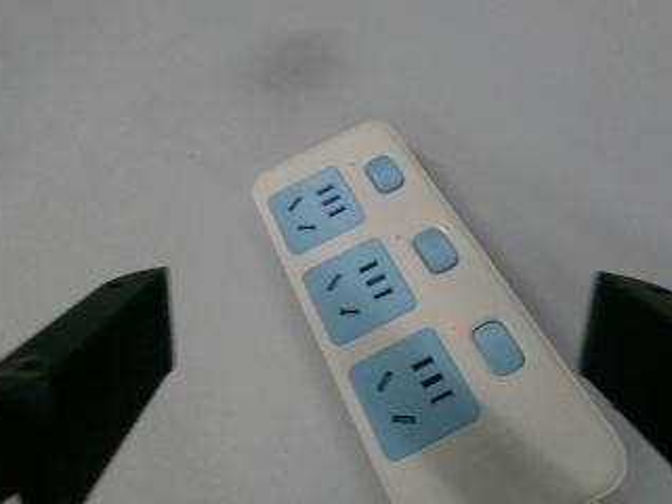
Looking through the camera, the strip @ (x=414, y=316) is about 16.4 centimetres away.
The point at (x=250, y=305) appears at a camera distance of 21.0 centimetres.
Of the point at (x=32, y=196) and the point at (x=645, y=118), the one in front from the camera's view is the point at (x=645, y=118).
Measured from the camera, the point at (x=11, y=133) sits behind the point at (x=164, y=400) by 10.9 centimetres.
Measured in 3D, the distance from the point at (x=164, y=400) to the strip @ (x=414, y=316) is 11.7 centimetres.
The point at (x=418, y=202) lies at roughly 18.4 centimetres from the camera.
